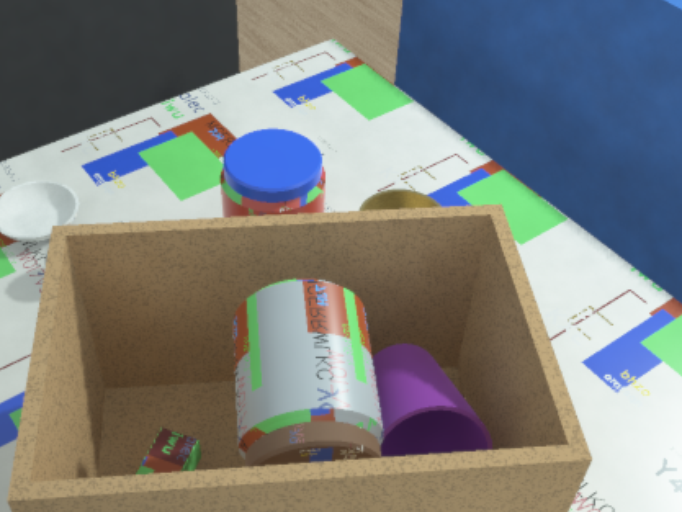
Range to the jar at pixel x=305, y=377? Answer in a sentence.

In this image, the depth of the jar at pixel x=305, y=377 is roughly 49.4cm.

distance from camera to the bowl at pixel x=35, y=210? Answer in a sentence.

The photo places the bowl at pixel x=35, y=210 at a depth of 82.1cm.

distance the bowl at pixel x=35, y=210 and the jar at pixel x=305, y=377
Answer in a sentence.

The straight-line distance between the bowl at pixel x=35, y=210 and the jar at pixel x=305, y=377 is 43.7cm.

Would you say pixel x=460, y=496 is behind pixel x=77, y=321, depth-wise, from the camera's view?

No.

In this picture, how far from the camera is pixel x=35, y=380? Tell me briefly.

The estimated depth of pixel x=35, y=380 from the camera is 48.2cm.

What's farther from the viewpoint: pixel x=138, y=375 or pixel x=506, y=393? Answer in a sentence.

Measured from the camera, the farther of pixel x=138, y=375 and pixel x=506, y=393 is pixel x=138, y=375.

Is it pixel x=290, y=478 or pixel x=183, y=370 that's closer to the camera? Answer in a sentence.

Checking pixel x=290, y=478 against pixel x=183, y=370, the one with less depth is pixel x=290, y=478.

